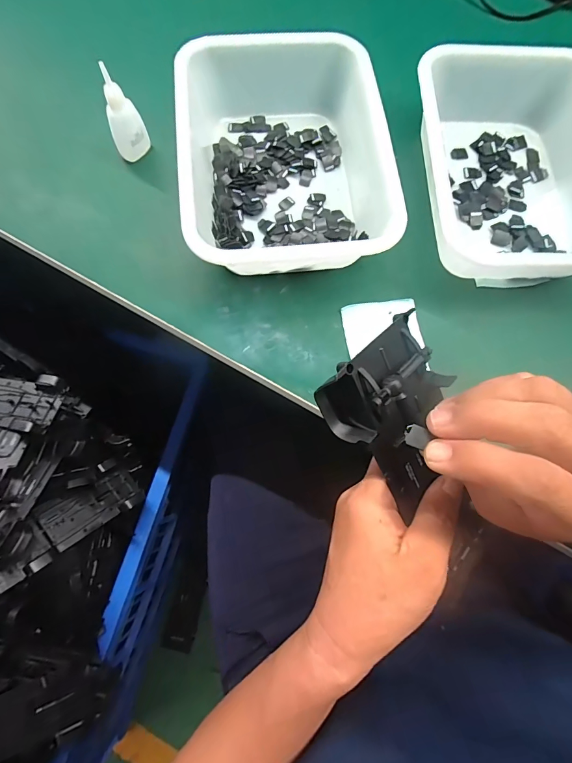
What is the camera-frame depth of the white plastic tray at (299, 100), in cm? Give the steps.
Edge pixels: (290, 33), (290, 273)
Physical size parallel to the image plane ≈ 23.1 cm
Apparent size = 273 - 33 = 240 px
Focal length ≈ 360 px
Depth = focal length * physical size / apparent size = 360 * 23.1 / 240 = 34.6 cm
